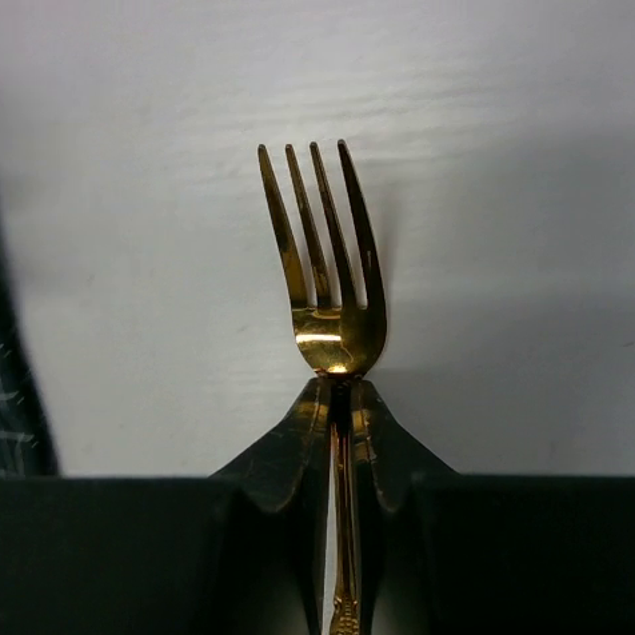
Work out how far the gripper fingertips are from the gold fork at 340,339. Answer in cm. 2.0
